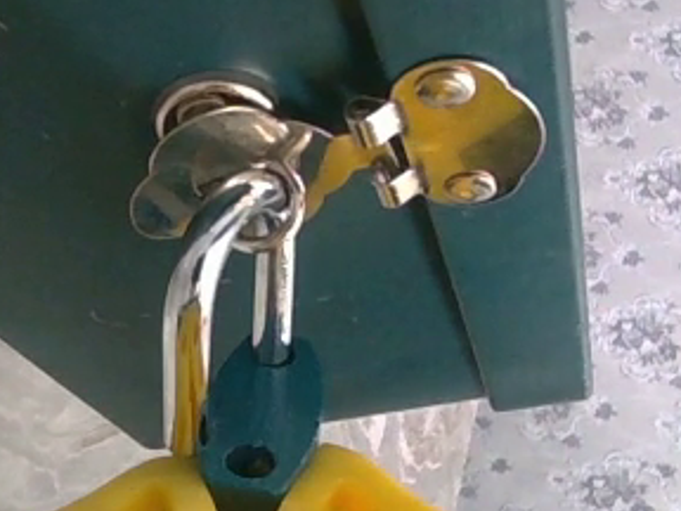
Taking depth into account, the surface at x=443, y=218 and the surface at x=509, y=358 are 4.2 cm apart.
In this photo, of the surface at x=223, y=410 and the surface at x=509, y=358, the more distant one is the surface at x=509, y=358.
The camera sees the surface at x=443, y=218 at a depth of 10.4 cm.
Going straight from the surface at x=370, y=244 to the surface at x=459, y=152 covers 2.5 cm.
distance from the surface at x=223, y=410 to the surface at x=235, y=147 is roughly 2.4 cm
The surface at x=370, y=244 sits 11.4 cm from the camera.
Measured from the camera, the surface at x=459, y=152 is 9.1 cm away.
